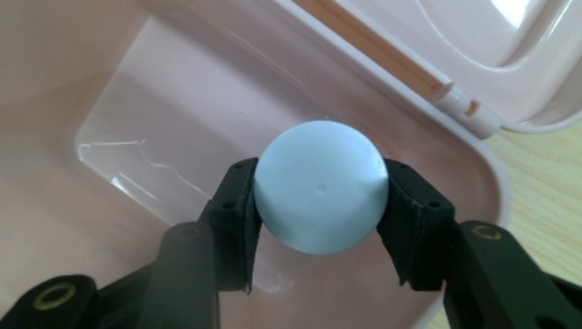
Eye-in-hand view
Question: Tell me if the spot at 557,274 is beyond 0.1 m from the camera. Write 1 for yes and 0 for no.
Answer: 1

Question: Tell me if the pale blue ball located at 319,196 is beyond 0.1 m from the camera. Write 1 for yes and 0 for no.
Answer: 0

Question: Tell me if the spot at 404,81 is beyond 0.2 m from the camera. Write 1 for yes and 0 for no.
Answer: 0

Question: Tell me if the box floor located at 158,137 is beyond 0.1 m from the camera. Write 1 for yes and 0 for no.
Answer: 1

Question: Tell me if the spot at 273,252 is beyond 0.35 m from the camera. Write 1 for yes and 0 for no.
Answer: 0

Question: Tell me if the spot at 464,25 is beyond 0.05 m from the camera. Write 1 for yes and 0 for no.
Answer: 1

